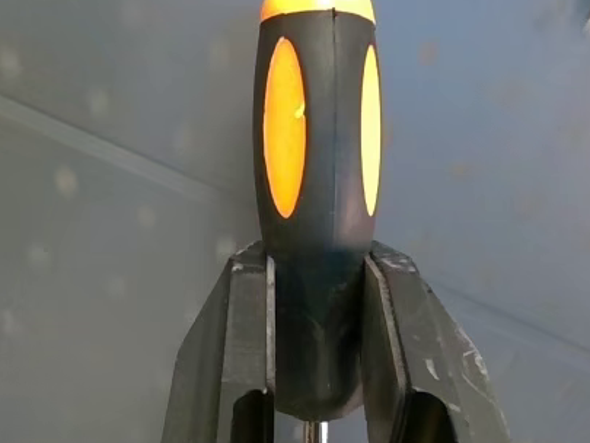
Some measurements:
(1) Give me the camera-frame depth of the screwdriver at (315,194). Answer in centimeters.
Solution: 11.1 cm, roughly.
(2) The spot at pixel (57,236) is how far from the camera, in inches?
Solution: Roughly 6.6 in from the viewpoint.
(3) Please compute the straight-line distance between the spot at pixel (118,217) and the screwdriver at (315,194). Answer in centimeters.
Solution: 7.9 cm
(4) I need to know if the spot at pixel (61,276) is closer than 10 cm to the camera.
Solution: No.
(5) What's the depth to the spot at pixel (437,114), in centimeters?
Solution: Maybe 16.6 cm.
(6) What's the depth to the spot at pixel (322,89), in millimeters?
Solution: The depth is 109 mm.
